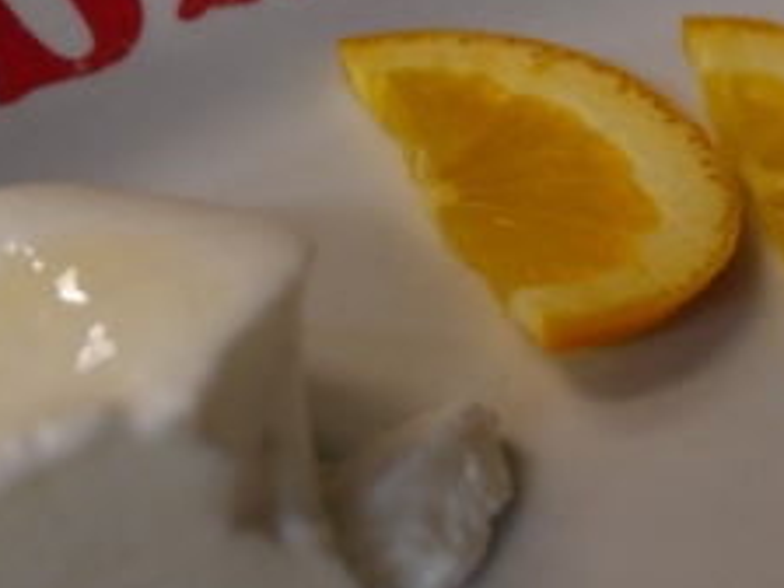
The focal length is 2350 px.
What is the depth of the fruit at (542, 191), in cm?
33.1
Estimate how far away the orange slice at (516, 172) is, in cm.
33.1
